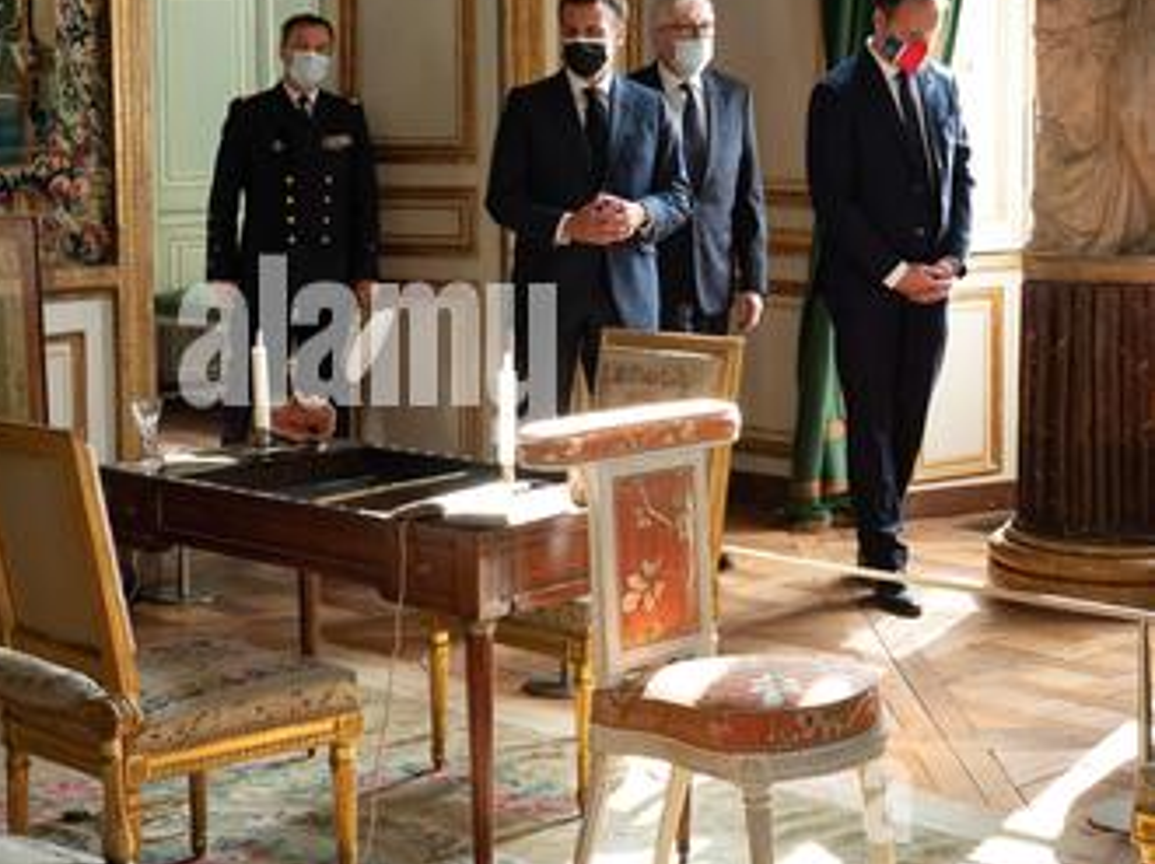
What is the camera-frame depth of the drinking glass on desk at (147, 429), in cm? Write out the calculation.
Edge pixels: (144, 395), (148, 461)
True span across the line of sight ≈ 11.5 cm
Span in pixels = √((148 - 144)² + (461 - 395)²) = 66 px
Focal length ≈ 2340 px
Distance = focal length × true span / span in pixels = 2340 × 11.5 / 66 = 407.7 cm
